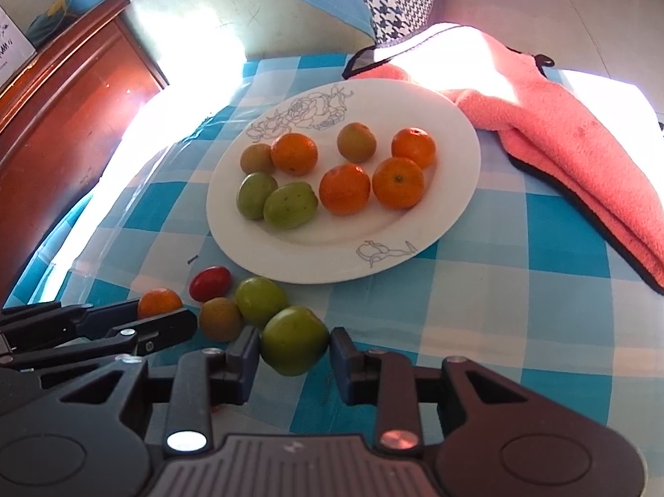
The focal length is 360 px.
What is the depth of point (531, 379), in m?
0.15
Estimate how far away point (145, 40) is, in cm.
44.1
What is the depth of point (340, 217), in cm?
23.5
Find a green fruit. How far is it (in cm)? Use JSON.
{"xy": [294, 339], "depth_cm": 13.6}
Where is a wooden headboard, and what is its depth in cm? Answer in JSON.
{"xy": [7, 158], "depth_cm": 30.5}
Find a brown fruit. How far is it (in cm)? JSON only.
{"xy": [220, 318], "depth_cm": 20.7}
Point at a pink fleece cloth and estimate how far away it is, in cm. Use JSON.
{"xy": [589, 158], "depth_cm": 15.7}
